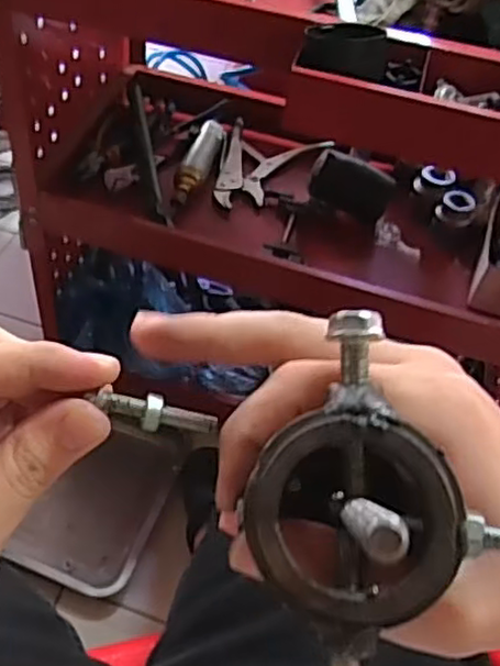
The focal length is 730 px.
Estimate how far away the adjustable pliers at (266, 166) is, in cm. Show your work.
Edges: (236, 121), (333, 144)
Actual span across the line of sight ≈ 14.0 cm
Apparent span = sqrt((333 - 236)^2 + (144 - 121)^2) = 100 px
Distance = focal length * actual span / apparent span = 730 * 14.0 / 100 = 102.2 cm
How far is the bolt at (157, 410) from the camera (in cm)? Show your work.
Edges: (90, 402), (215, 418)
Actual span across the line of sight ≈ 3.7 cm
Apparent span = sqrt((215 - 90)^2 + (418 - 402)^2) = 126 px
Distance = focal length * actual span / apparent span = 730 * 3.7 / 126 = 21.4 cm
